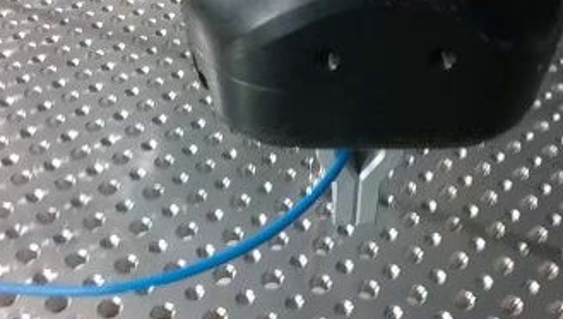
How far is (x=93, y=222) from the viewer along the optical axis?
0.24 meters

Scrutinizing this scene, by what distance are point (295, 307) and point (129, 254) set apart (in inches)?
2.89

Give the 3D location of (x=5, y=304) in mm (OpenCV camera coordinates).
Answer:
(-106, 56, 206)

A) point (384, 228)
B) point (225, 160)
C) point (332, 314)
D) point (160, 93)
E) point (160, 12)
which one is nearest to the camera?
point (332, 314)

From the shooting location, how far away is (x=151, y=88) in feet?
0.98

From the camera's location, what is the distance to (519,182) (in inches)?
10.26

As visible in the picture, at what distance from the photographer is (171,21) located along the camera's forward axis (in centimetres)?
34.8

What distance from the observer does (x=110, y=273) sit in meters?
0.21

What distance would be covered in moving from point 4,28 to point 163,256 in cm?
20.5

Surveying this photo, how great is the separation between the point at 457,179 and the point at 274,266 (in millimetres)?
107

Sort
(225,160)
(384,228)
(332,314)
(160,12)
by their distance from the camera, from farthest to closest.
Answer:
(160,12), (225,160), (384,228), (332,314)

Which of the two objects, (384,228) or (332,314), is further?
(384,228)

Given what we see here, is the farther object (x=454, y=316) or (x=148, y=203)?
(x=148, y=203)

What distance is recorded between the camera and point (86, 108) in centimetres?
28.5

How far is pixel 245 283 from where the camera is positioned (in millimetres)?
213

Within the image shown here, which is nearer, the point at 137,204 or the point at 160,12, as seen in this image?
the point at 137,204

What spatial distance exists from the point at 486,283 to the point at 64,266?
0.18 meters

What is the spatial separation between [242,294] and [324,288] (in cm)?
3.4

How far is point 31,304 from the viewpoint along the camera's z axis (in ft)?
0.67

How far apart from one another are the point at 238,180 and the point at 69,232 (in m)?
0.08

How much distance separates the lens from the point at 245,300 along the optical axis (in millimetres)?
210

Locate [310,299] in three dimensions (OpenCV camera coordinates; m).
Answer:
(0.012, 0.057, 0.209)

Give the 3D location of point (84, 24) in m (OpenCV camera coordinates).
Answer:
(-0.122, -0.084, 0.339)
